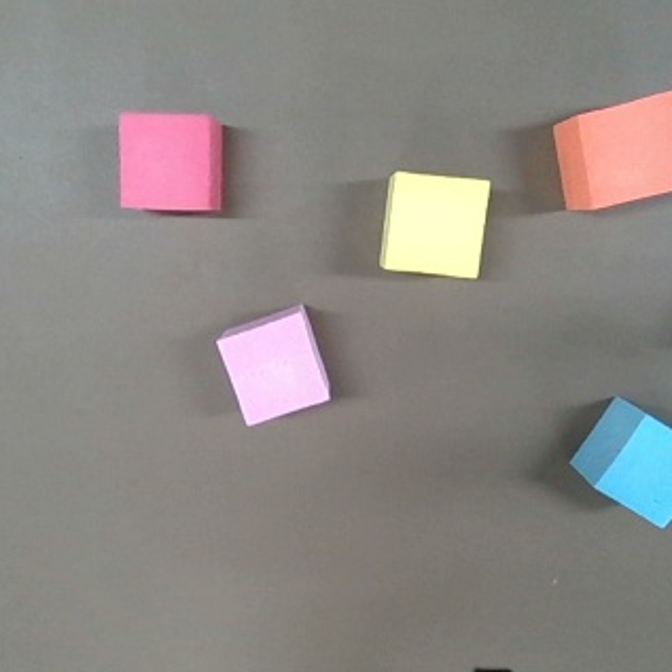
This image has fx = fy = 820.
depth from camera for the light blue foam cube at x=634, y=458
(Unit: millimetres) About 555 mm.
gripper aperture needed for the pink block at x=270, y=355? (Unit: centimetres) About 6 cm.
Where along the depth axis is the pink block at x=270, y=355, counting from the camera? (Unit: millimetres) About 553 mm.
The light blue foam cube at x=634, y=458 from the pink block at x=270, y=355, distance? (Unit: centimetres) About 26 cm.
